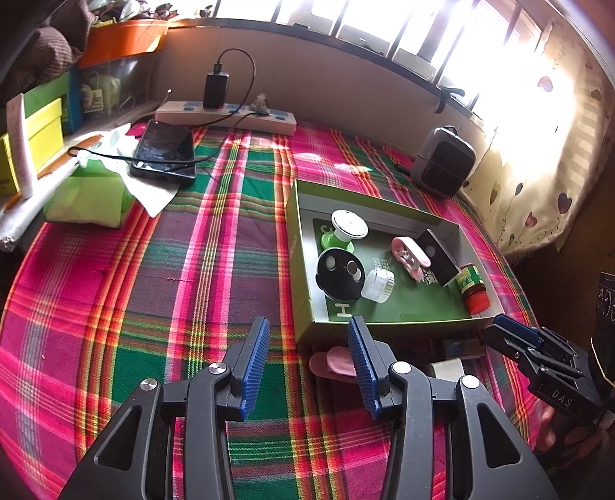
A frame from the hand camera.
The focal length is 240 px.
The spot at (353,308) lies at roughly 18.6 cm from the camera.
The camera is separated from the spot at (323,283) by 17.4 cm.
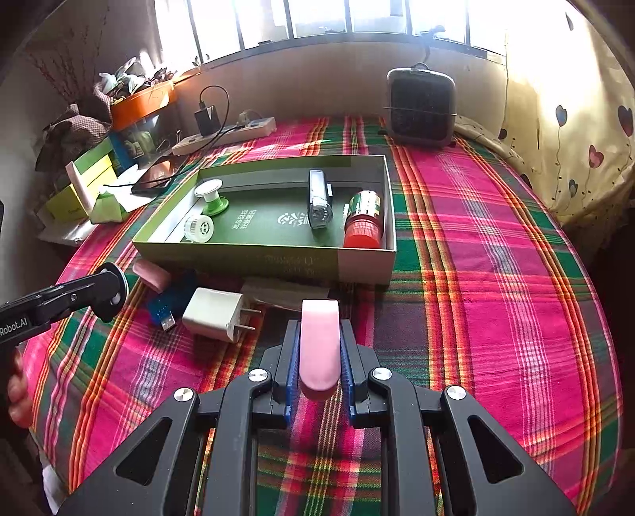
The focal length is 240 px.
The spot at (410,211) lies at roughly 23.1 cm from the camera.
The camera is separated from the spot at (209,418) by 6.2 cm.
